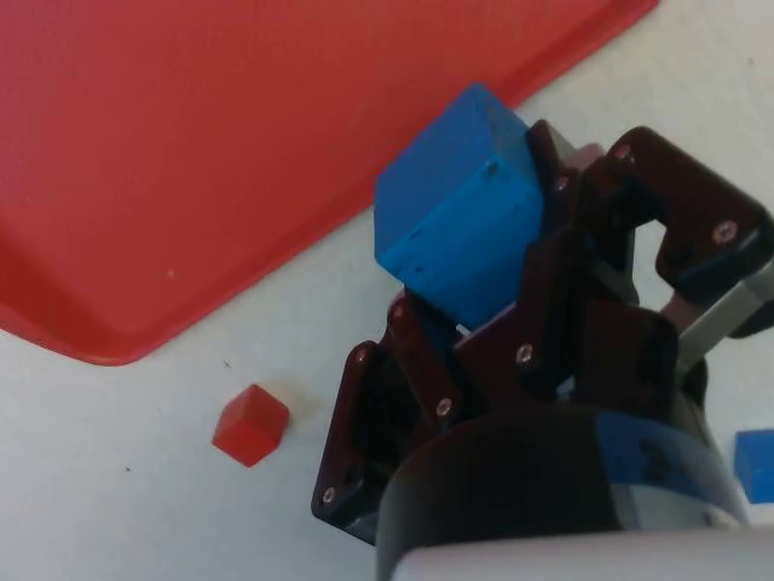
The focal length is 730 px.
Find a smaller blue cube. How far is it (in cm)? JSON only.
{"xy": [754, 460], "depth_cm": 40.1}
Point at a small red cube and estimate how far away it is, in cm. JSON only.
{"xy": [254, 420], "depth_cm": 40.5}
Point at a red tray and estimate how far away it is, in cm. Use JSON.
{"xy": [186, 139], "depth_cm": 34.3}
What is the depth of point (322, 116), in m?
0.332
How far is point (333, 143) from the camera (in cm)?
33.9
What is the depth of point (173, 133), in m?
0.341
